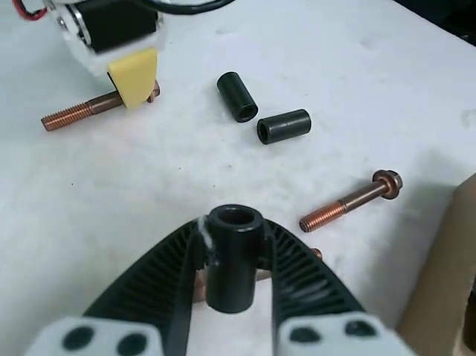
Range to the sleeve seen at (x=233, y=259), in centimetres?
11.9
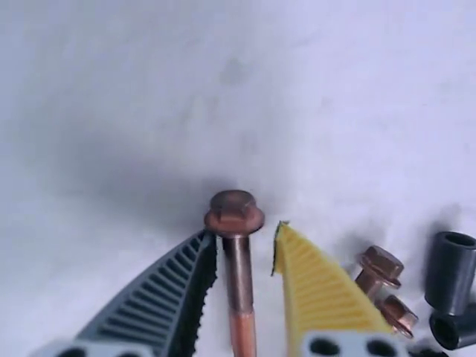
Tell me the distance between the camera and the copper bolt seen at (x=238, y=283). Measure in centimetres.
11.7
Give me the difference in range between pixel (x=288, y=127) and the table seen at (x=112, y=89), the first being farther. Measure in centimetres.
2.2
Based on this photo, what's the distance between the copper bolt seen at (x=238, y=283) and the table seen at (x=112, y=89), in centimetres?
7.7
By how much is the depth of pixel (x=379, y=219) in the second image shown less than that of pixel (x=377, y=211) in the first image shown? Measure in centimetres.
6.8
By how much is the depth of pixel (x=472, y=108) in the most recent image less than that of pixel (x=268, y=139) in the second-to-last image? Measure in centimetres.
6.5
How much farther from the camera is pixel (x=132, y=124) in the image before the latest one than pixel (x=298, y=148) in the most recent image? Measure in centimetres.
8.6
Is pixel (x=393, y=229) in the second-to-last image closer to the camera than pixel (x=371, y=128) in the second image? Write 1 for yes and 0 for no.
0
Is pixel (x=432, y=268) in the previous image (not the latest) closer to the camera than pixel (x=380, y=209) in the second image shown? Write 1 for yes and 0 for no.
0
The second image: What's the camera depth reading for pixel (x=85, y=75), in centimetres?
10.4
